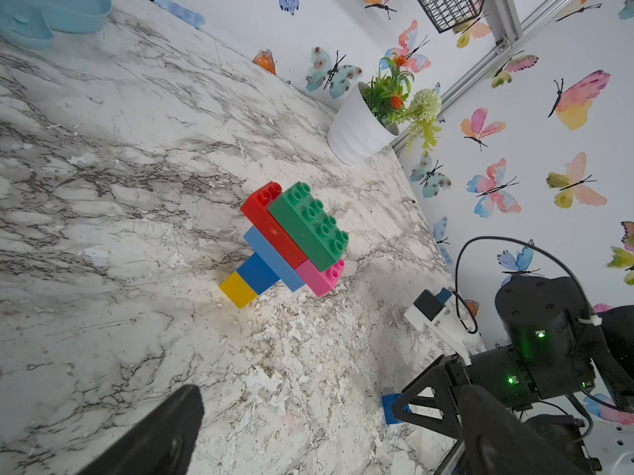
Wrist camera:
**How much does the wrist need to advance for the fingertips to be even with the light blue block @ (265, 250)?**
About 13.3 cm.

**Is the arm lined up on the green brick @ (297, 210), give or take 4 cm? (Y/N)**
Y.

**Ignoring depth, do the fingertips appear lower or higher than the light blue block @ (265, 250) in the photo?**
Lower.

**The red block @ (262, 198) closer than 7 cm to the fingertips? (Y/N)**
N.

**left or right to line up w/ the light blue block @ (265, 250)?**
Left.

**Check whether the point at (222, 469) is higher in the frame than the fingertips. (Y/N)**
N.

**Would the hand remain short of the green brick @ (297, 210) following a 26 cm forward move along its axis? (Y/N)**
N.

